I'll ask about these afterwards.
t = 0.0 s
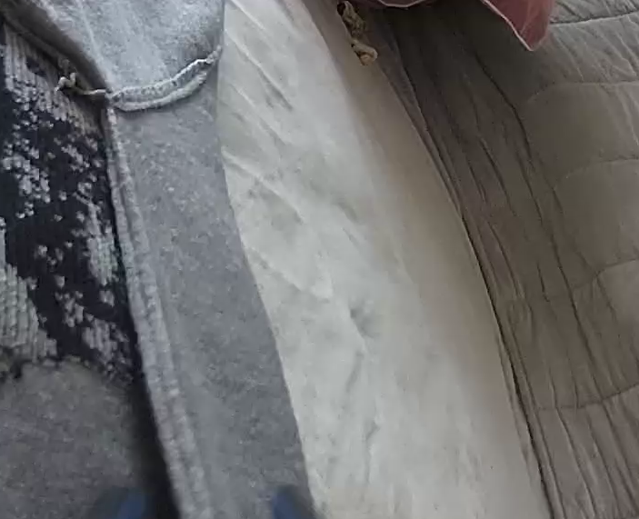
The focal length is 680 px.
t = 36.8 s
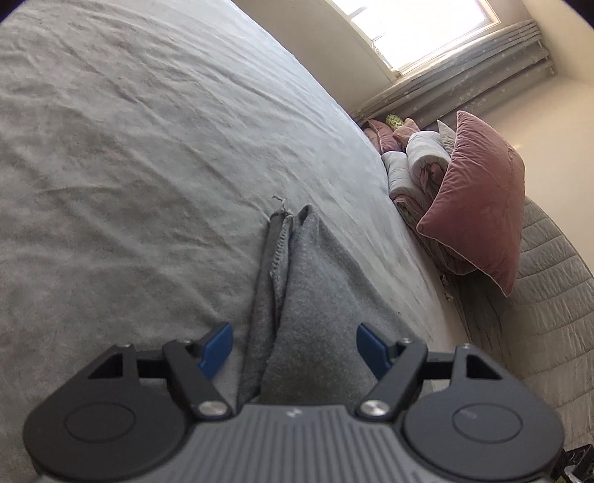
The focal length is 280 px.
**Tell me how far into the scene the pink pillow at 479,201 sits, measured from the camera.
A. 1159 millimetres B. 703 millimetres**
B

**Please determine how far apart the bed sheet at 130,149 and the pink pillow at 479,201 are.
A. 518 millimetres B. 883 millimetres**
B

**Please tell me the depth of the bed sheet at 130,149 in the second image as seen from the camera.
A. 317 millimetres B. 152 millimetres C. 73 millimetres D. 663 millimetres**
B

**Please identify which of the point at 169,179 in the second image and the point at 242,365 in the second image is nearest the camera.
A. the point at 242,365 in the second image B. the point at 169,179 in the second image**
A

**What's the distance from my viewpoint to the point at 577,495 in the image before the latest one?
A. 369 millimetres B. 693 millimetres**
B

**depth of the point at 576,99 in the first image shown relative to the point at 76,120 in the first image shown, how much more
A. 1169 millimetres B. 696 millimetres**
B

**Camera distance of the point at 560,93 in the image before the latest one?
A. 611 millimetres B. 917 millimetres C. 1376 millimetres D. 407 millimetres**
B

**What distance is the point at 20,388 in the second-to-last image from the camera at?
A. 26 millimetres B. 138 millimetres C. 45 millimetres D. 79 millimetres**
B

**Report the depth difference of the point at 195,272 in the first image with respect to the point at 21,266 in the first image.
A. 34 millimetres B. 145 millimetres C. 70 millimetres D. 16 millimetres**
C

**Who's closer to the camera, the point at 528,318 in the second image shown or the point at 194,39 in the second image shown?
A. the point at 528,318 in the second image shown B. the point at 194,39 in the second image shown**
B

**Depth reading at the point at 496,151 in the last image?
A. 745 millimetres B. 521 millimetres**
A

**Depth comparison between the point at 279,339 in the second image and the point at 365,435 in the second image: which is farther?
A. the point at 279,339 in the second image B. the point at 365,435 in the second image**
A

